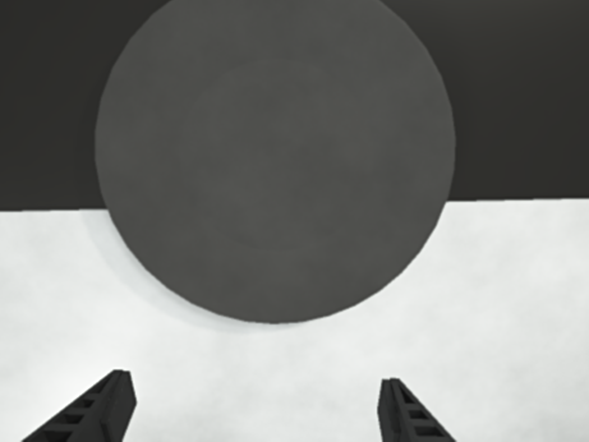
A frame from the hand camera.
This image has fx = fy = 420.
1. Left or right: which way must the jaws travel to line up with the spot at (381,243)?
right
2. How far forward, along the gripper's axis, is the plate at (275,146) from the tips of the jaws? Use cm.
20.7 cm
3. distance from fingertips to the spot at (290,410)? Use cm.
28.6 cm
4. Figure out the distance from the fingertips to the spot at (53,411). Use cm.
34.0 cm
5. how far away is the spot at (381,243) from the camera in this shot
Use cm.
31.3 cm
